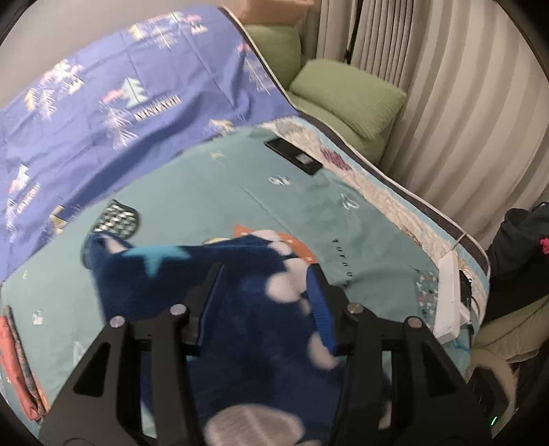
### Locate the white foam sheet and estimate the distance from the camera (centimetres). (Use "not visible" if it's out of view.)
not visible

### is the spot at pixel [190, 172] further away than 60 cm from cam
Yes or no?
No.

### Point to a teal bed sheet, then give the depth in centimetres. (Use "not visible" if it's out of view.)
[213, 192], 38.0 cm

